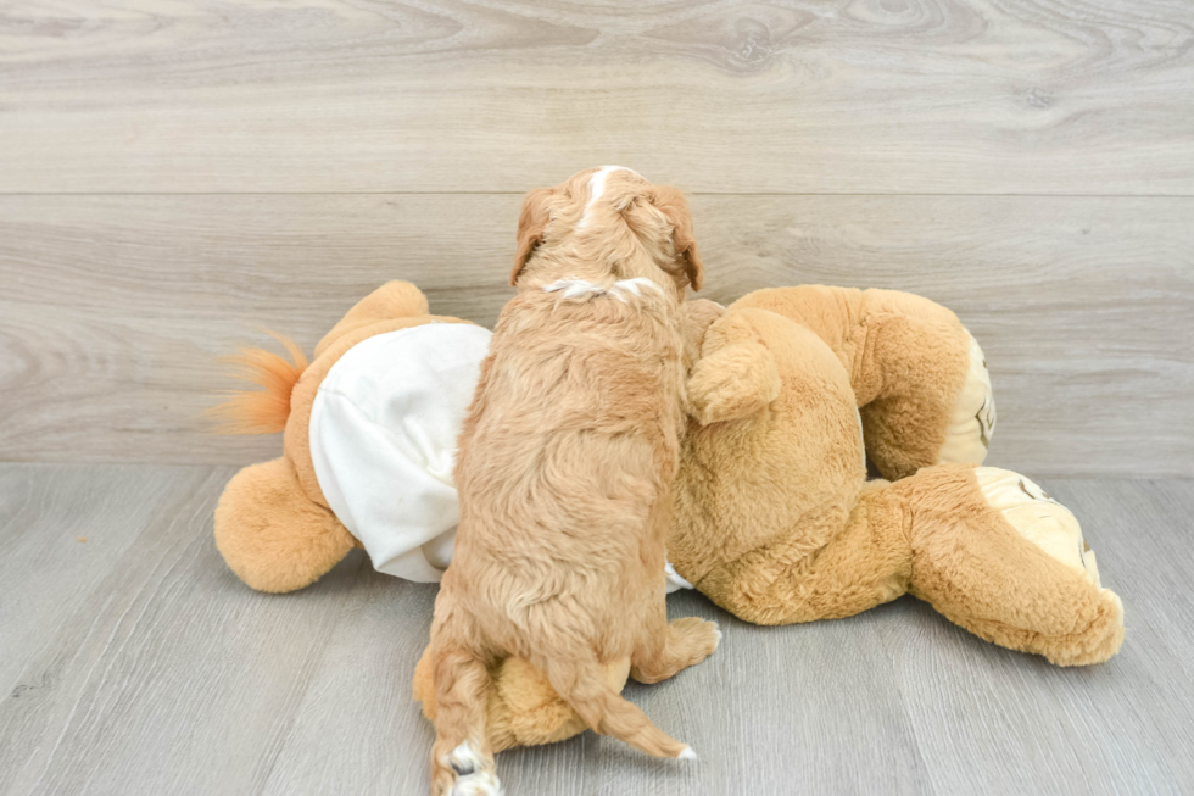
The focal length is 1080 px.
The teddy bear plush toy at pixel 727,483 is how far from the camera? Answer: Looks like 60.8 centimeters.
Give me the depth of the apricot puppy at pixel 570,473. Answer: Estimated at 52.1 centimeters.
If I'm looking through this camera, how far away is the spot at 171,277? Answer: Roughly 76.6 centimeters from the viewpoint.
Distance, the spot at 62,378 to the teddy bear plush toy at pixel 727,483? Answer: Best guess: 51.5 centimeters.
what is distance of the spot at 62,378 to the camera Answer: Roughly 80.5 centimeters.
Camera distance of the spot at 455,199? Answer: The camera is 72.5 centimeters from the spot at 455,199.
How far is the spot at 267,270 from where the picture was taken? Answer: It's about 75.7 centimeters away.
